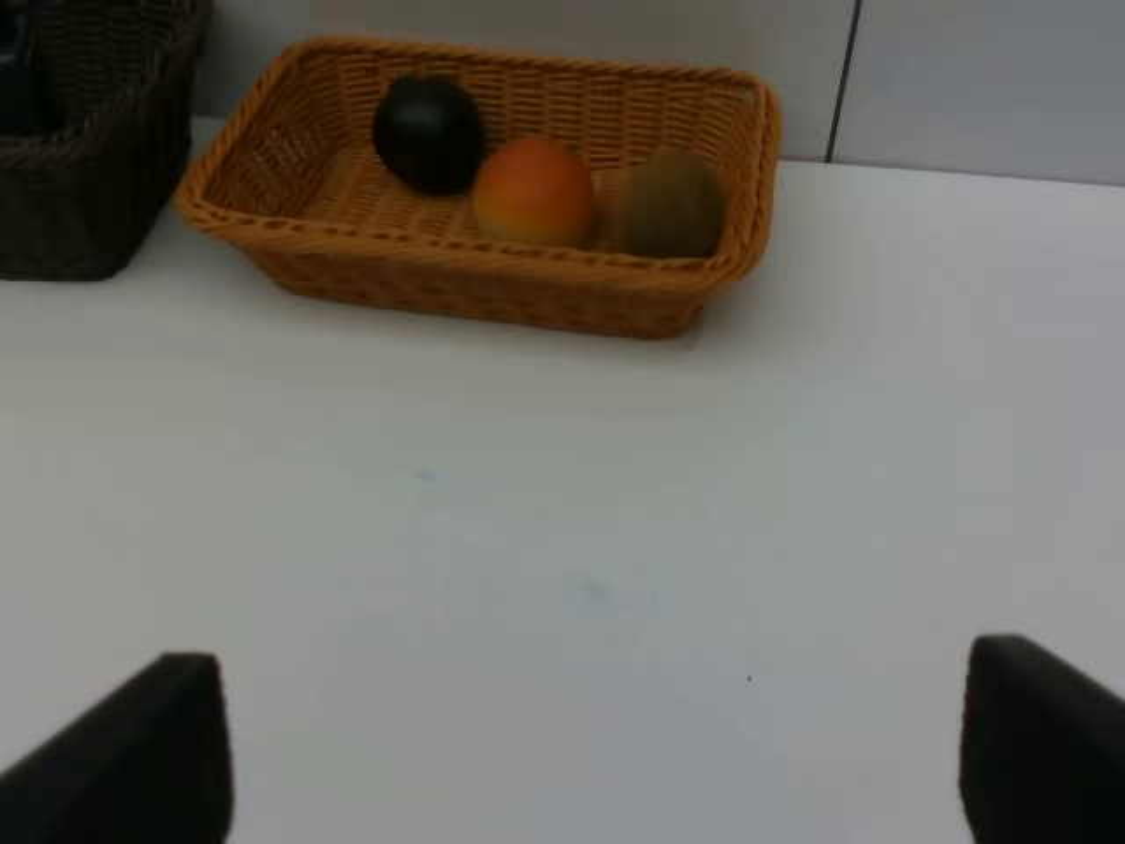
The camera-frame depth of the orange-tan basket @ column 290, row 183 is 62 cm.
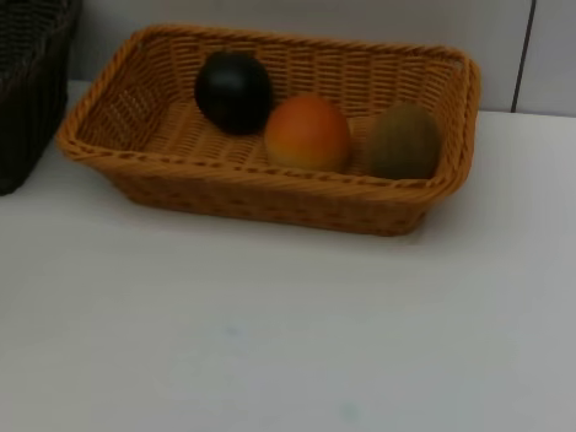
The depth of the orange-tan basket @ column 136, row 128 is 62 cm.
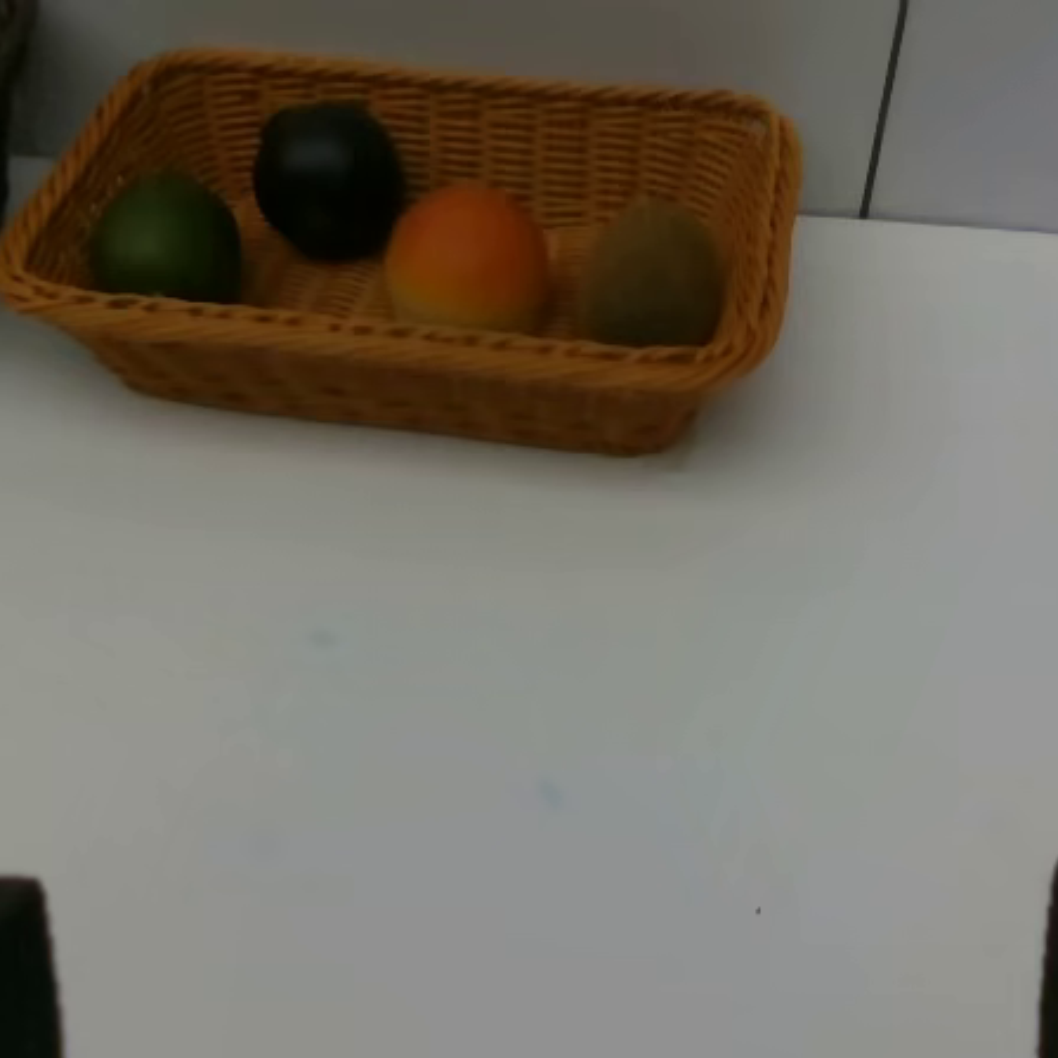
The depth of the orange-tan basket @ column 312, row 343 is 51 cm.
